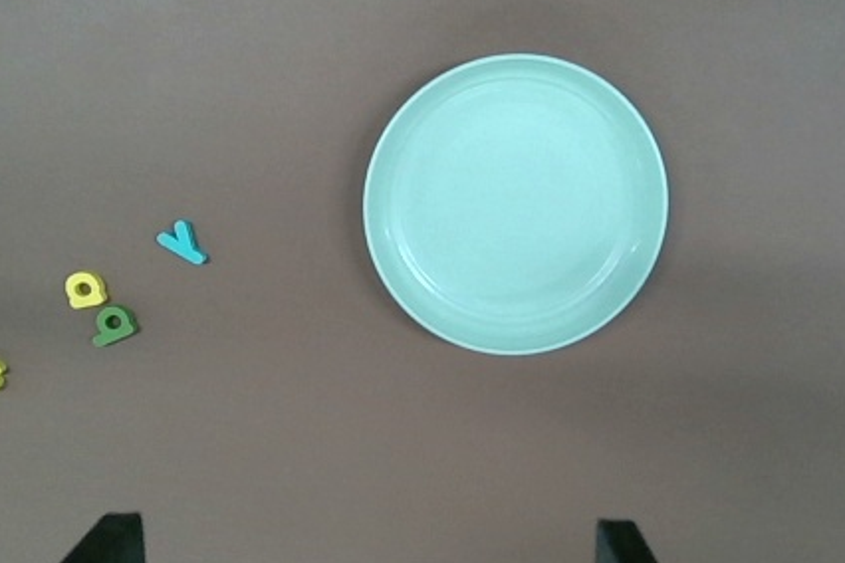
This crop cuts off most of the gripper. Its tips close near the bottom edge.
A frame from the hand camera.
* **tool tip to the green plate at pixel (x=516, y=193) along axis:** 364 millimeters
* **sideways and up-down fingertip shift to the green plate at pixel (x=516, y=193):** right by 74 millimeters and up by 61 millimeters
